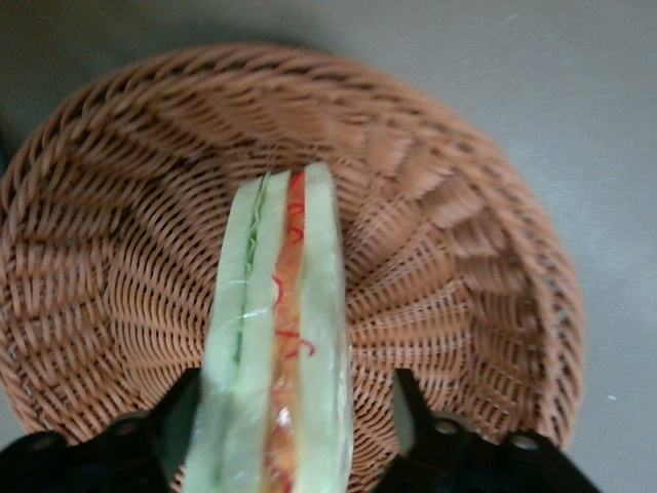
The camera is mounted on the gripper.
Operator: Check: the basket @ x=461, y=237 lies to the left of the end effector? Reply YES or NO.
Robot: NO.
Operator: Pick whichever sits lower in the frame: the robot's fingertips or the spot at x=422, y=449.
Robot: The spot at x=422, y=449.
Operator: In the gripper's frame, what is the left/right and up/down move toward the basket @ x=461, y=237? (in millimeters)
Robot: Right: 74 millimeters, up: 54 millimeters.
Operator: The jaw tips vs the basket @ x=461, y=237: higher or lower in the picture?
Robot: Lower.
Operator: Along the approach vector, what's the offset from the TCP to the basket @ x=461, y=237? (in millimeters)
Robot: About 33 millimeters.
